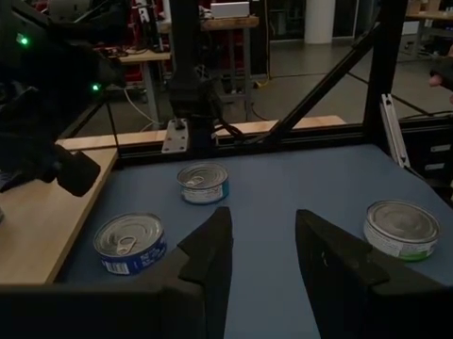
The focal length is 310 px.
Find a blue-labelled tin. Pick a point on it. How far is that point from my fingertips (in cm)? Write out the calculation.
Where the fingertips would meet: pixel (267, 226), depth ≈ 11.0 cm
Blue-labelled tin: pixel (129, 243), depth ≈ 36.7 cm
Ahead = object depth − fingertip depth = 36.7 − 11.0 = 25.7 cm
Right of the fingertips ≈ -14.2 cm
Down from the fingertips ≈ 6.6 cm
Straight-line distance = √(ahead² + right² + down²) = √(25.7² + (-14.2)² + 6.6²) = 30.1 cm
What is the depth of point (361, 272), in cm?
6.5
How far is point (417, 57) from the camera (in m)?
4.871
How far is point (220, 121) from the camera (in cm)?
61.7
